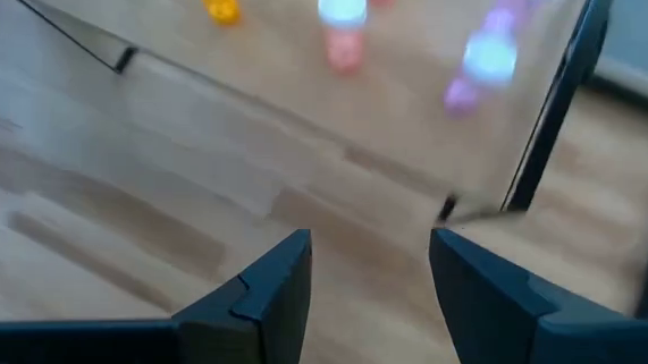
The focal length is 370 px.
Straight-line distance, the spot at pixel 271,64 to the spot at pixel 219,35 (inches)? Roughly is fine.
2 inches
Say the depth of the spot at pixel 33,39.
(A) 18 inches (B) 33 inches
A
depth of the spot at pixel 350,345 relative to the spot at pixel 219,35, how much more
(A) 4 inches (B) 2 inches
A
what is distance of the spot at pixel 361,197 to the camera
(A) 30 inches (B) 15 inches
B
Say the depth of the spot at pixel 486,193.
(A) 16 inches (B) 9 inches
B
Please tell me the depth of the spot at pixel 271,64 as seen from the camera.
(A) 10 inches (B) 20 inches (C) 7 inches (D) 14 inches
A
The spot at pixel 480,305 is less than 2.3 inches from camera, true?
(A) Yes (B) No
B
